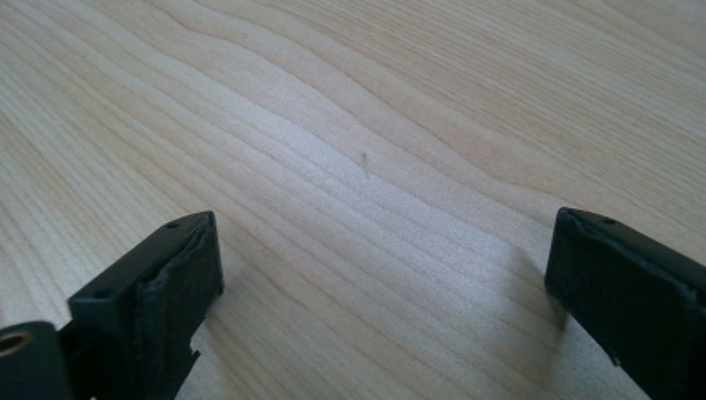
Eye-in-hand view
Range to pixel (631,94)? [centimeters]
13.3 centimeters.
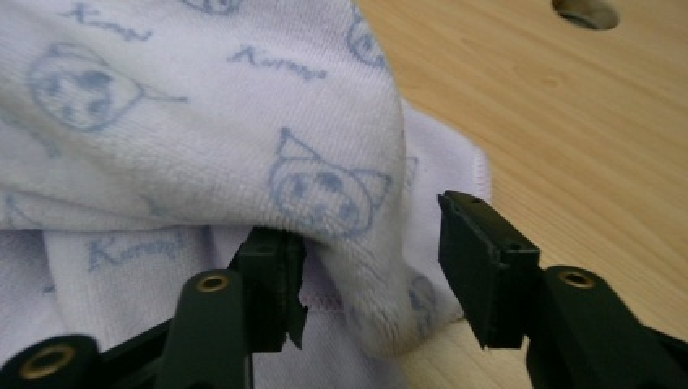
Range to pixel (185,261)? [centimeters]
10.2 centimeters.
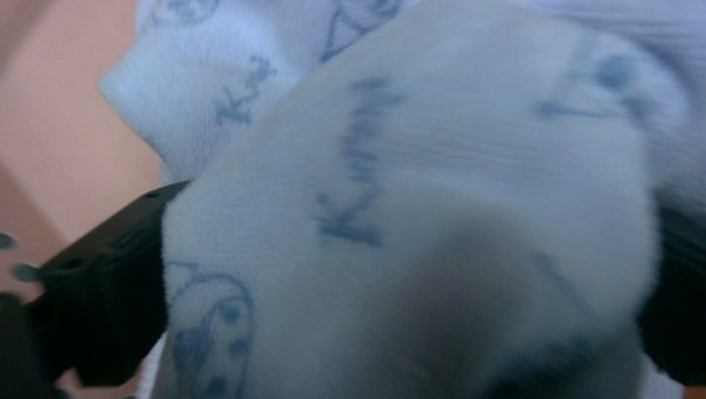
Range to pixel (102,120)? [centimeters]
14.5 centimeters.
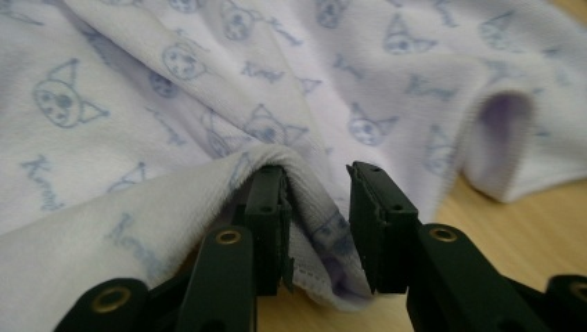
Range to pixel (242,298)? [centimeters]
5.4 centimeters.
